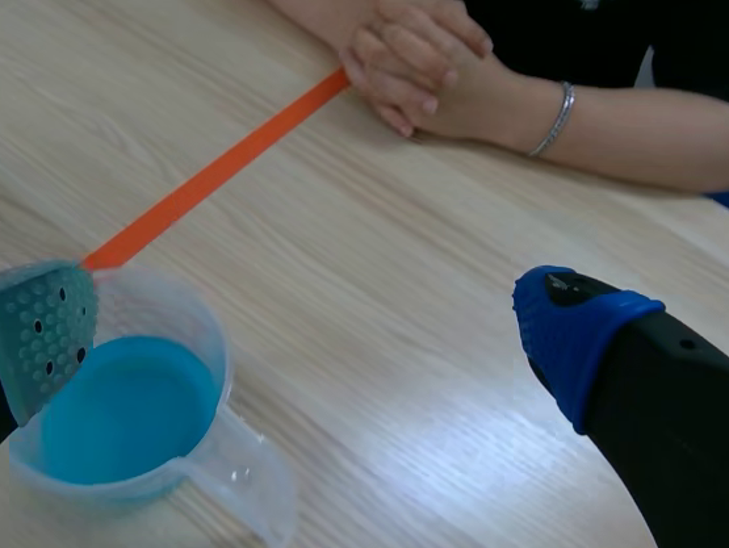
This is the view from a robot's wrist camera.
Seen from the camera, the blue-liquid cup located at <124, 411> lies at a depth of 26 cm.
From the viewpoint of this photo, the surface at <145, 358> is 26 cm away.
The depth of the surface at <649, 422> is 8 cm.
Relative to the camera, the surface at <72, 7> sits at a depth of 44 cm.
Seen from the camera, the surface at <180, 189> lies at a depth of 36 cm.
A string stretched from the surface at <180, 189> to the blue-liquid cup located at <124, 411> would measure 17 cm.
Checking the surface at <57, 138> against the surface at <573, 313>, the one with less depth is the surface at <573, 313>.
